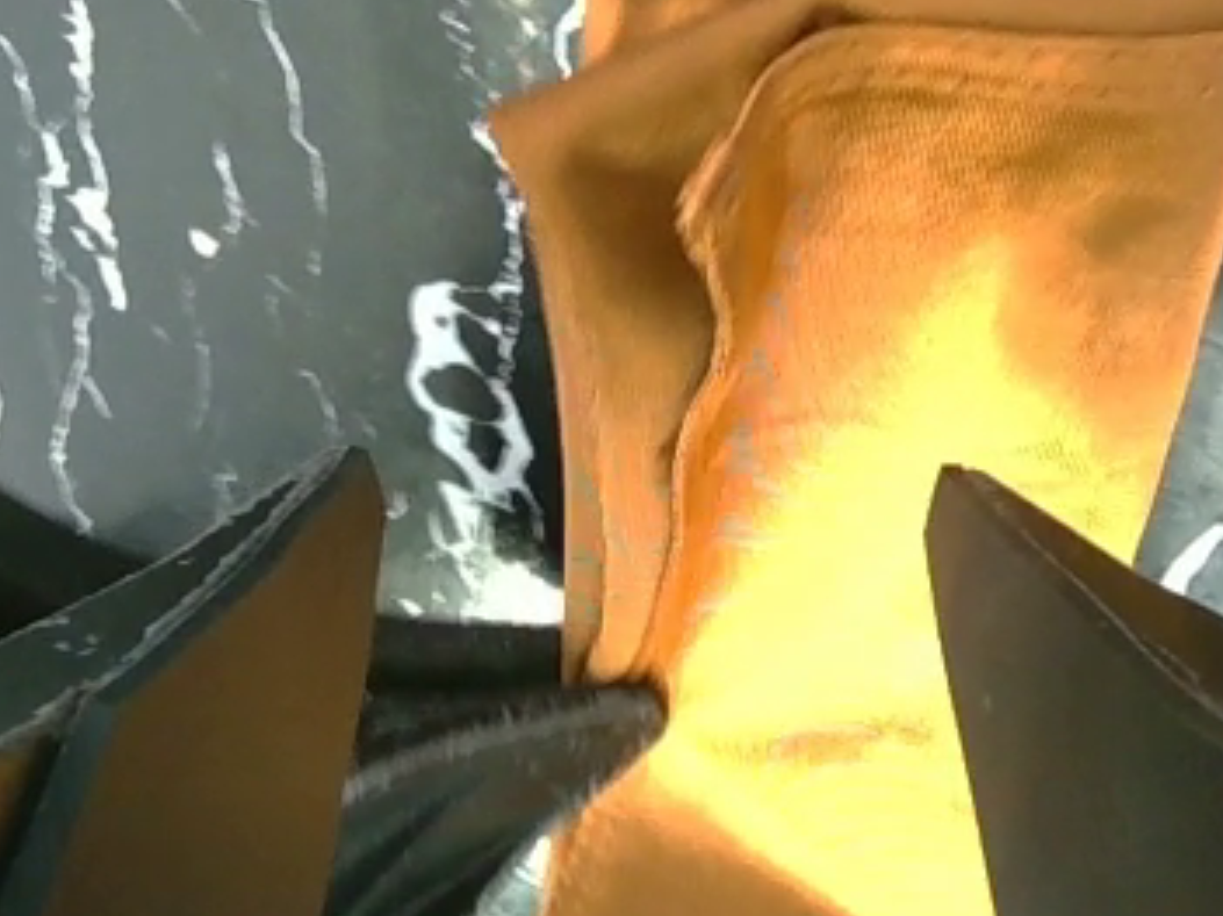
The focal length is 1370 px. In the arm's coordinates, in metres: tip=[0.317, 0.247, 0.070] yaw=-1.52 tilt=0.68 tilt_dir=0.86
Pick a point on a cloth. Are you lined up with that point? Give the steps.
Cloth: at (886, 175)
Where the gripper would land if it went straight down: (809, 347)
Offset right in the image: about 0.008 m
Offset up in the image: about 0.026 m
Image right, in the arm's axes = (cos(yaw), sin(yaw)) = (cos(-1.52), sin(-1.52)) = (0.051, -0.999)
Image up, in the arm's axes = (-sin(yaw), cos(yaw)) = (0.999, 0.051)
Move = offset right * image right + offset up * image up = 0.008 * (0.051, -0.999) + 0.026 * (0.999, 0.051) = (0.026, -0.007) m
New position = tip + move = (0.317, 0.247) + (0.026, -0.007) = (0.343, 0.240) m
Length of the move = sqrt(0.026^2 + (-0.007)^2) = 0.027 m
Lined up (within 0.02 m)? 0.027 >= 0.02, so no
